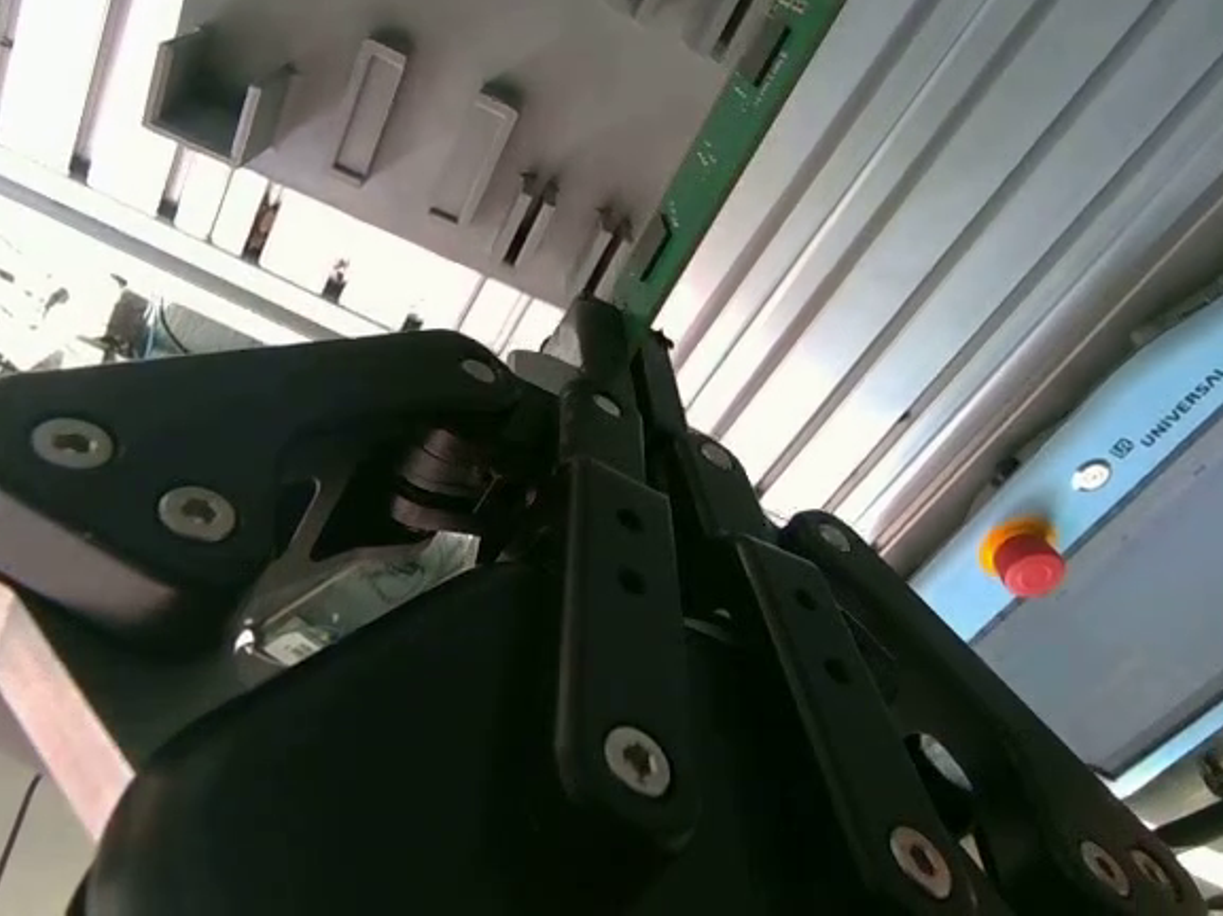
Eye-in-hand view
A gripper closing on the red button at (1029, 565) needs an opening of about 3.2 centimeters.
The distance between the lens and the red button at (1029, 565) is 38.9 centimeters.
